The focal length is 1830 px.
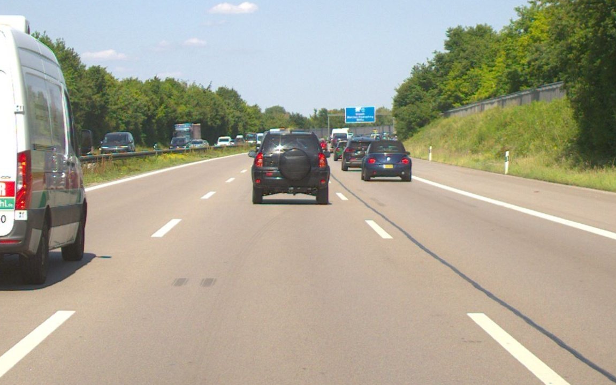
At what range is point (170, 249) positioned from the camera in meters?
24.4

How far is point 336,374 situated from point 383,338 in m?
2.07

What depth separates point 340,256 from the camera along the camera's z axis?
2324cm

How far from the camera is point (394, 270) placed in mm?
20815

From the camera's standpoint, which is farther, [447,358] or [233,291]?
[233,291]

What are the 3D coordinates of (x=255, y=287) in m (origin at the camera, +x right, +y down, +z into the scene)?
(-0.53, 0.95, 18.45)

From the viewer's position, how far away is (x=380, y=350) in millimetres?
13062

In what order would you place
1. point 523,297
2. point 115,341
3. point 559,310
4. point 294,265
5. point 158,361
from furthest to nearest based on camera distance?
point 294,265
point 523,297
point 559,310
point 115,341
point 158,361

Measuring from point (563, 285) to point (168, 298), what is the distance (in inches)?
176

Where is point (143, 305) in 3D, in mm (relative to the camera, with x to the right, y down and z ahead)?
(-1475, 1008, 16456)

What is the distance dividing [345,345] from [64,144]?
21.7 ft

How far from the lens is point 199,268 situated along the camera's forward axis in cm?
2114

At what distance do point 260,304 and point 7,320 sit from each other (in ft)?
8.33

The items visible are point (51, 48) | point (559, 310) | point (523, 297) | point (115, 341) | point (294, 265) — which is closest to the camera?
point (115, 341)

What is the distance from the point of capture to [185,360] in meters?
12.5

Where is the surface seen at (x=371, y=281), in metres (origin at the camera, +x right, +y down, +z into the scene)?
(0.66, 0.94, 19.39)

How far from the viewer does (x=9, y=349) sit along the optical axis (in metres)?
12.9

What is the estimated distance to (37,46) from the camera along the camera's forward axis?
1798cm

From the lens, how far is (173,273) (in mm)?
20334

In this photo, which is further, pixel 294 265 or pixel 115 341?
pixel 294 265

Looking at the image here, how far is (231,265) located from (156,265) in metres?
0.89

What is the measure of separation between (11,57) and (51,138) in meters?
2.17
